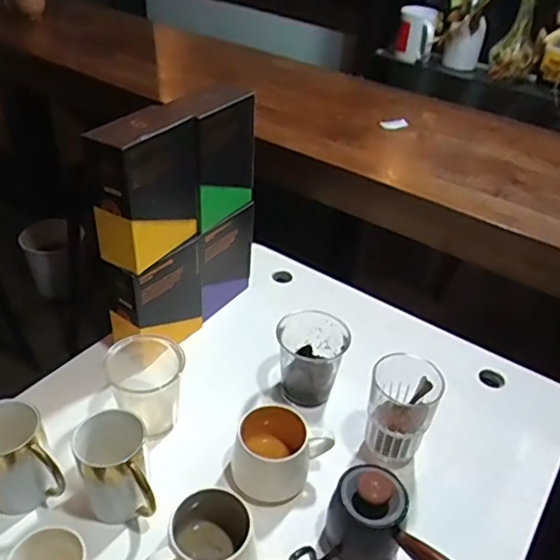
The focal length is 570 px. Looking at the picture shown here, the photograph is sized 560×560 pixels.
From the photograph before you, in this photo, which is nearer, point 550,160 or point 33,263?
point 550,160

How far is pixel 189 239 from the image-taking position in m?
0.753

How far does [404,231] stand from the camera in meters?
0.965

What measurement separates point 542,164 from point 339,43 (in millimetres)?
679

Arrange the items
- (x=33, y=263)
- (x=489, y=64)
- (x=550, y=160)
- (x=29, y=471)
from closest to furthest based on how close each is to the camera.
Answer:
(x=29, y=471) → (x=550, y=160) → (x=489, y=64) → (x=33, y=263)

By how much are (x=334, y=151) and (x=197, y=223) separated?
35.2 centimetres

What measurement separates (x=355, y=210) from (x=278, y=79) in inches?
18.15

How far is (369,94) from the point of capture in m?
1.258

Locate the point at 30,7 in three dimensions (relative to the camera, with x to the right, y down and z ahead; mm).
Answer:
(-652, -712, 1493)

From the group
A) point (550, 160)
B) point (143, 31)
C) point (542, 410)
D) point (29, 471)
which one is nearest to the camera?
point (29, 471)

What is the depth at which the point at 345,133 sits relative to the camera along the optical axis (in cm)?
104.0

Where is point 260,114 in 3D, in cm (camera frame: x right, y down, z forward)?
(-4.1, -35.6, 122.7)

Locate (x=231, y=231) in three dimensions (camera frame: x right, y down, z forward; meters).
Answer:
(-0.070, -0.071, 0.834)

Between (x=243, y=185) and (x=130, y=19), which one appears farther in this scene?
(x=130, y=19)

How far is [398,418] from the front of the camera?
0.628 meters

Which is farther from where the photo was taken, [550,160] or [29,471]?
[550,160]

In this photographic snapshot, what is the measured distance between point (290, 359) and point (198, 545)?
25.1 cm

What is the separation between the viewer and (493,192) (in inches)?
36.82

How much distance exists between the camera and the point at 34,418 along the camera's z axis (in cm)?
59.9

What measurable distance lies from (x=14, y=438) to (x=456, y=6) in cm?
117.6

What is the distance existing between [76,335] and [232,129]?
69.65 inches

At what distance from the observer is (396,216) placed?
0.950 meters

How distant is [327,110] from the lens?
1.170m
